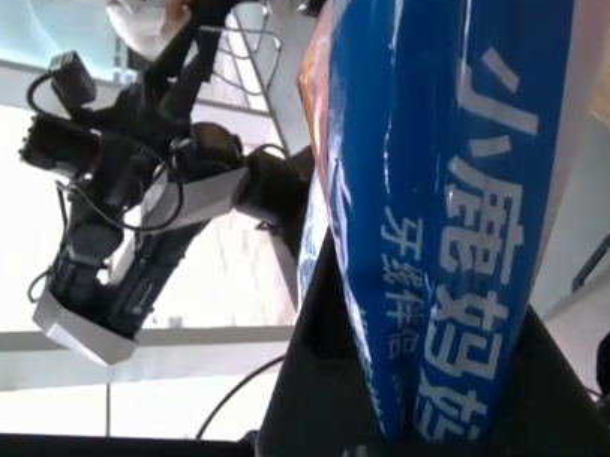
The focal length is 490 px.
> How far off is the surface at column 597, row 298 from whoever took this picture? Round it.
92 centimeters.
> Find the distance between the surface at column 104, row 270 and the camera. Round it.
61 centimeters.
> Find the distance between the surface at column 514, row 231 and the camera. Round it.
5 centimeters.
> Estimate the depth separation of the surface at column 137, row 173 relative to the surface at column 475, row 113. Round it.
50 centimeters.
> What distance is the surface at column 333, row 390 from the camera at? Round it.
8 centimeters.
